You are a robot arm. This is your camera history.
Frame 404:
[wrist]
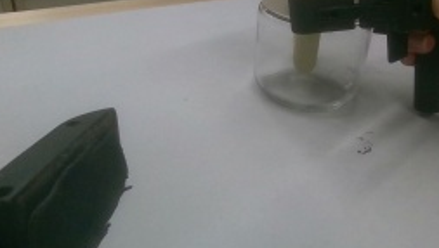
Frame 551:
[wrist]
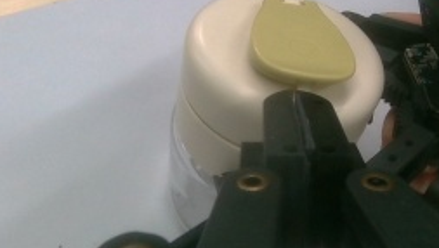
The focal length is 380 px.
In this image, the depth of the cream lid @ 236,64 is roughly eleven centimetres.
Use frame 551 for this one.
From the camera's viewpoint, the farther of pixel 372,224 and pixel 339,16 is pixel 339,16.
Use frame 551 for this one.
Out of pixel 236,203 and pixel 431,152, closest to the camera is pixel 236,203.
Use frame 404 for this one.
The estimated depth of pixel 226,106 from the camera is twenty-eight centimetres.
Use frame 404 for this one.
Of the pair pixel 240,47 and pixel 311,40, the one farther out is pixel 240,47.
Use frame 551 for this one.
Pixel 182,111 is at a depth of fourteen centimetres.
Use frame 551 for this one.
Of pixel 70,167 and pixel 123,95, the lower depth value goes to pixel 70,167.
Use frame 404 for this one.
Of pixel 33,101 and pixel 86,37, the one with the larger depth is pixel 86,37.
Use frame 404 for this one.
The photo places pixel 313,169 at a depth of twenty-three centimetres.
